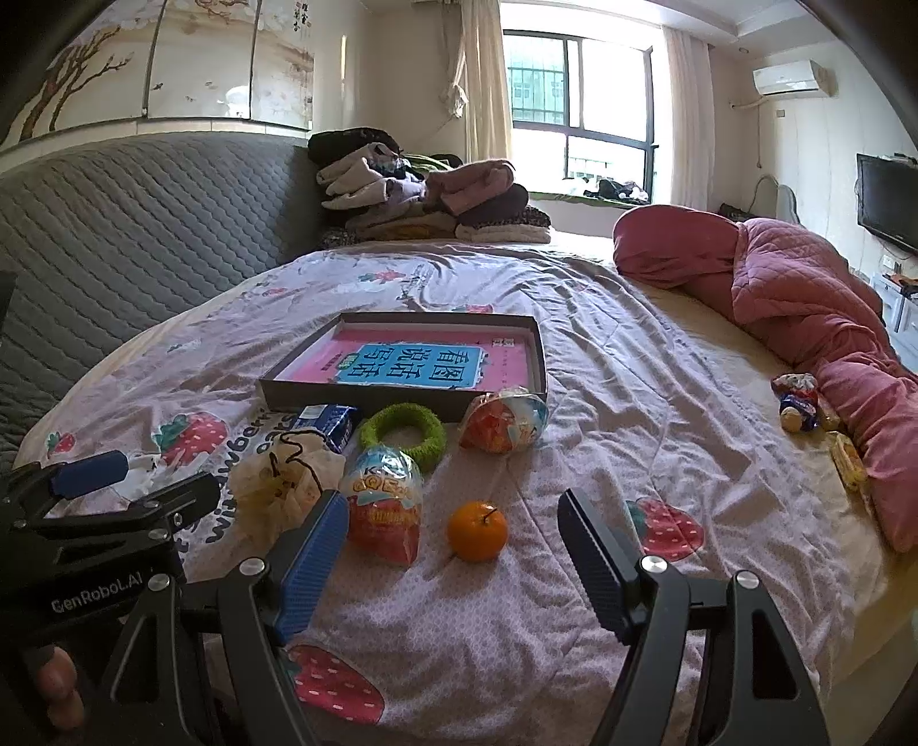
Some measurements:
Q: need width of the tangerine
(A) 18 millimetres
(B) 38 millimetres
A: B
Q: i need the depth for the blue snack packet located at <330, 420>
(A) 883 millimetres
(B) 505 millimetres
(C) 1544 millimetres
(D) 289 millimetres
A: D
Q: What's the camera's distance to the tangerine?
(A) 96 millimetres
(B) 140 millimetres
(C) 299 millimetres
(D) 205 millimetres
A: D
